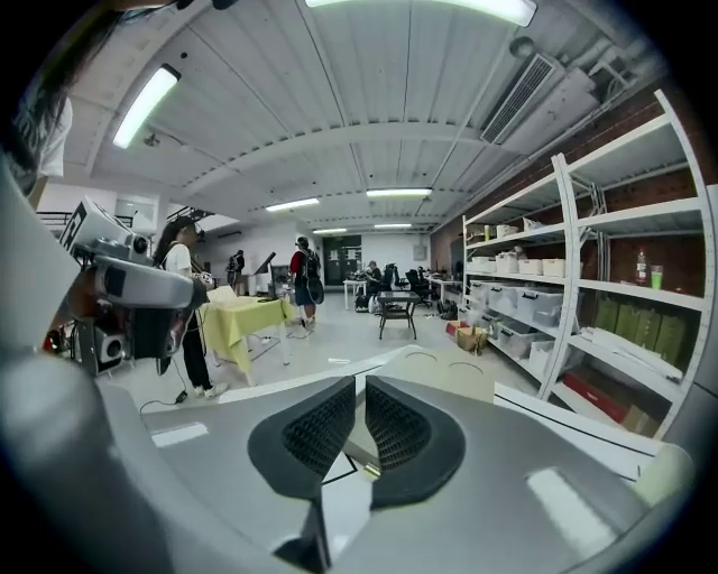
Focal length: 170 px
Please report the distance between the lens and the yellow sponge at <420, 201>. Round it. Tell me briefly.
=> The camera can't see the yellow sponge from here.
